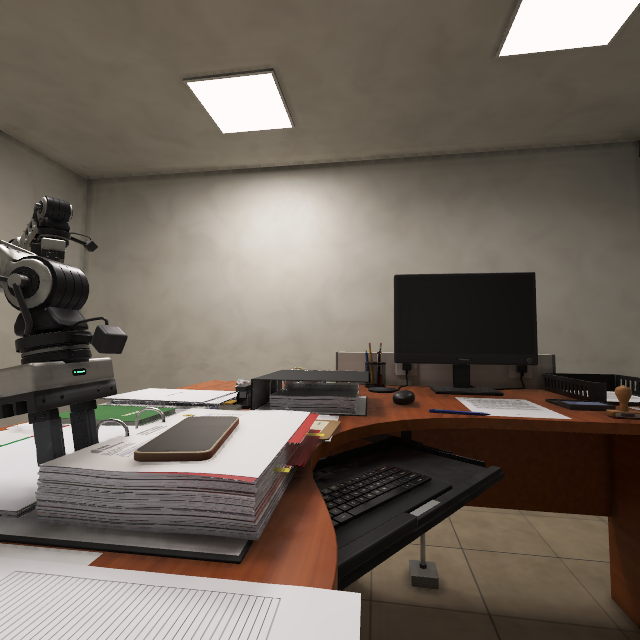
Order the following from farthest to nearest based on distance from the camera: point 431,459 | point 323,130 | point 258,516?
1. point 323,130
2. point 431,459
3. point 258,516

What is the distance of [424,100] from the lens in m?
2.488

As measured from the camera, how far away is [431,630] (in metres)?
1.161

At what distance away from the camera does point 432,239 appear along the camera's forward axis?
3.165 m

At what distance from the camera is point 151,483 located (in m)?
0.322

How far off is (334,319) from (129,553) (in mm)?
2983

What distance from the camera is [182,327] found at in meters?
3.478

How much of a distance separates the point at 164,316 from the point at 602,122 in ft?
13.152

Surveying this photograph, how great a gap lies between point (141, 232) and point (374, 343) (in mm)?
2555

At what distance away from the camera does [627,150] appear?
116.80 inches

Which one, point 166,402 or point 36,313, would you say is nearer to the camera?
point 36,313

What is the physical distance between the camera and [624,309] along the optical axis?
9.496 ft

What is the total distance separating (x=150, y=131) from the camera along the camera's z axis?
2882 mm

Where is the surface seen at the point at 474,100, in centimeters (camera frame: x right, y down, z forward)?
(106.5, -151.4, 248.3)

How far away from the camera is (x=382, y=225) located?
127.60 inches

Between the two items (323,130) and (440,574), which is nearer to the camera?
(440,574)

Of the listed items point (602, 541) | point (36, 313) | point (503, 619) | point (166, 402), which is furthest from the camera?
point (602, 541)

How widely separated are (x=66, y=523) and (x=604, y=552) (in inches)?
84.52

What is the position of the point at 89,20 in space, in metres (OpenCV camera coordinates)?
(-1.209, -1.571, 1.889)

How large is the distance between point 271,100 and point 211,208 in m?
1.336

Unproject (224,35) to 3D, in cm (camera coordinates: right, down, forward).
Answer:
(-52.4, -156.0, 197.4)

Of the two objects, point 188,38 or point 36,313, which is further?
point 188,38

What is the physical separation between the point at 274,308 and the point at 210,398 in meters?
2.405
